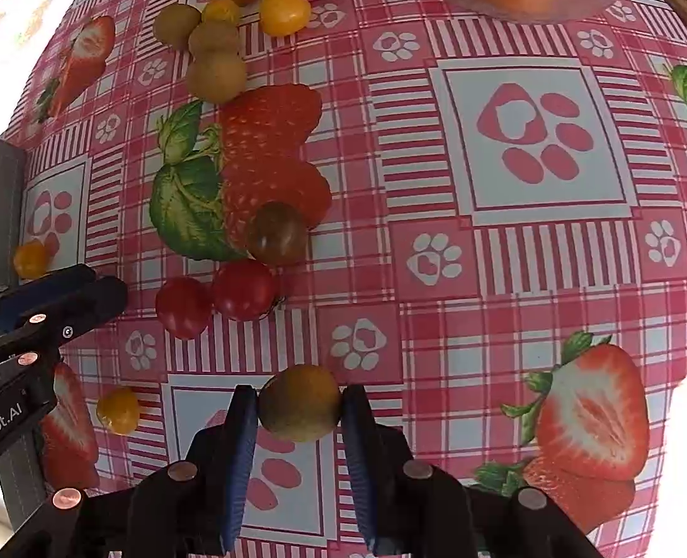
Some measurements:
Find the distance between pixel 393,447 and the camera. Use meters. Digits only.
0.089
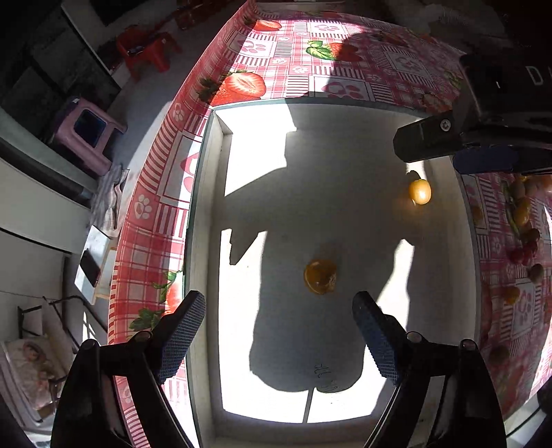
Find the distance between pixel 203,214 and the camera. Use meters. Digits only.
0.148
